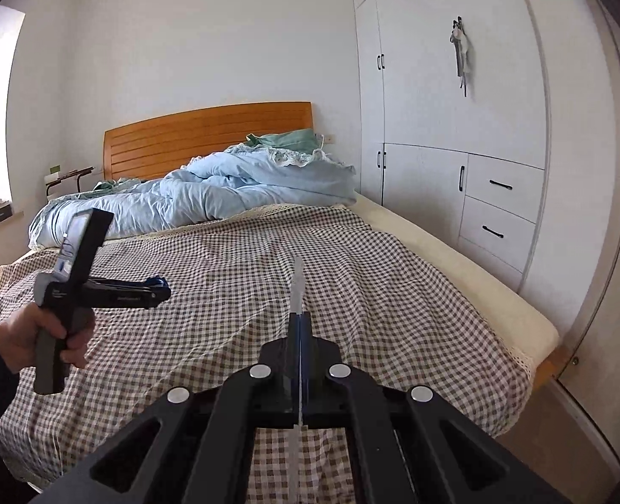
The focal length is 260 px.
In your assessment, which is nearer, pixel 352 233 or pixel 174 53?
pixel 352 233

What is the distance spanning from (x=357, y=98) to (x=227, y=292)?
82.40 inches

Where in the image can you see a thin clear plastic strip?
(298, 286)

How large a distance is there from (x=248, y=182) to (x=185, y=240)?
0.315 metres

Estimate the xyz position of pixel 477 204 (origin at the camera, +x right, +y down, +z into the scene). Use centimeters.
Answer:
(75.2, -21.3, 98.7)

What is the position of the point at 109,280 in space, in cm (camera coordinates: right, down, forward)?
(-26.9, 3.8, 27.5)

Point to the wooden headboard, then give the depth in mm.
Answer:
[204, 136], 1750 mm

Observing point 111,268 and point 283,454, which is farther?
point 111,268

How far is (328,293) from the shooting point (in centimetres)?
48.7

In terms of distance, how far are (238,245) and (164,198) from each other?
385mm

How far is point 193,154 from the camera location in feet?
5.797

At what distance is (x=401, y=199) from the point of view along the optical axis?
163.6cm

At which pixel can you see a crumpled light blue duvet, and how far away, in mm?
[217,191], 775 mm

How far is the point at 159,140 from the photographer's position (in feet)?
5.439

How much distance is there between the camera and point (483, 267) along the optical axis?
3.263 feet

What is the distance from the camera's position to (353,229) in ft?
2.499

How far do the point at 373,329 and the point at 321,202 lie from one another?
0.568m

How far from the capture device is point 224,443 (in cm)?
4.7

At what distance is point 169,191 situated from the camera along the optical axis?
33.38 inches
